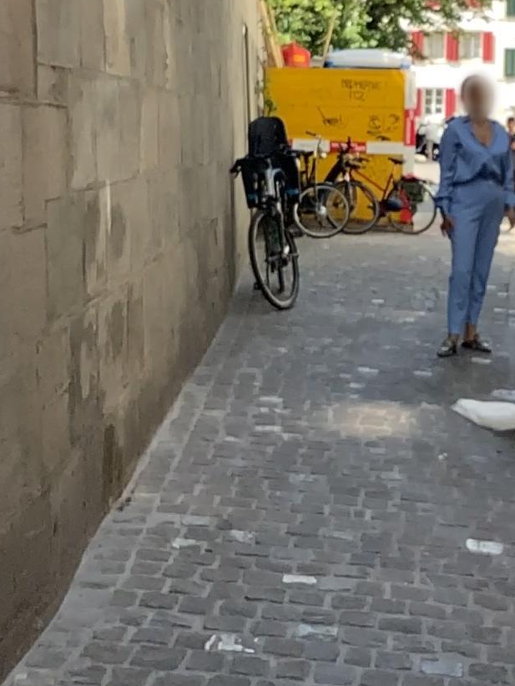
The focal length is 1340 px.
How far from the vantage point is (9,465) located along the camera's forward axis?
324cm

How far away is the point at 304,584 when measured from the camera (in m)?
3.74

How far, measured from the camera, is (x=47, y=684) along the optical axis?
3111 millimetres

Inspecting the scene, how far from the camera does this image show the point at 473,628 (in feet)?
11.5

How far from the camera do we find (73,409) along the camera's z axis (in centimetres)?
386

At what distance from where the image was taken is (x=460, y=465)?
5.02 m

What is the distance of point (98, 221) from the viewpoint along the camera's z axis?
409 centimetres
